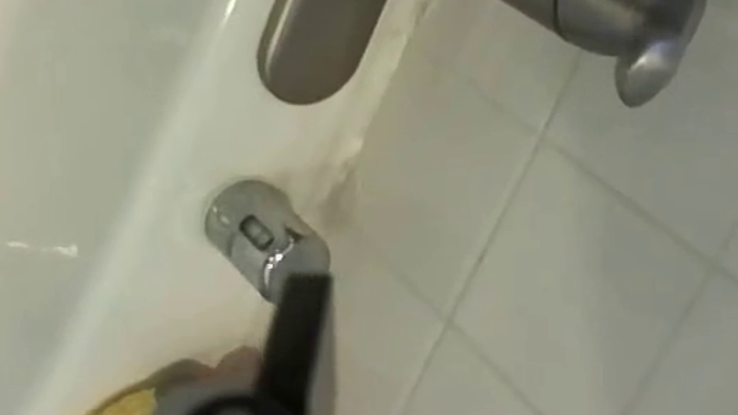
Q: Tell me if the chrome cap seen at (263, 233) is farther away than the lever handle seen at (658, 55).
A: Yes.
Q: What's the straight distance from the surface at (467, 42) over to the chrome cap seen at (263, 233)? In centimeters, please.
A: 14.6 cm.
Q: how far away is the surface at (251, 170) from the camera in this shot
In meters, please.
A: 0.576 m.
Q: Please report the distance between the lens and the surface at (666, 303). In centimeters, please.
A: 45.5 cm.
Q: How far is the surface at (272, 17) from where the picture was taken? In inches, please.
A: 20.7 in.
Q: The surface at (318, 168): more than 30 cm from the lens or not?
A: Yes.
